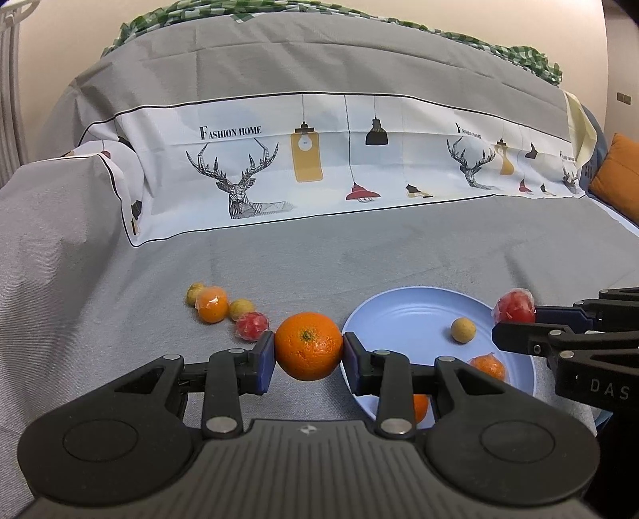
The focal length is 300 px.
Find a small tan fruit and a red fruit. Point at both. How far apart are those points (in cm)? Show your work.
Small tan fruit: pixel (462, 330), depth ≈ 27.9 cm
Red fruit: pixel (249, 327), depth ≈ 28.2 cm
Gap across the image ≈ 21.9 cm
Depth gap = 28.2 − 27.9 = 0.3 cm
Total distance = √(gap across the image² + depth gap²) = √(21.9² + 0.3²) = 21.9 cm
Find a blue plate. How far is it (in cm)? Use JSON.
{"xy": [409, 321], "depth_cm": 31.2}
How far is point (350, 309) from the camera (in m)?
0.340
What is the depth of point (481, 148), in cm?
69.1
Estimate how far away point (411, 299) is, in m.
0.327
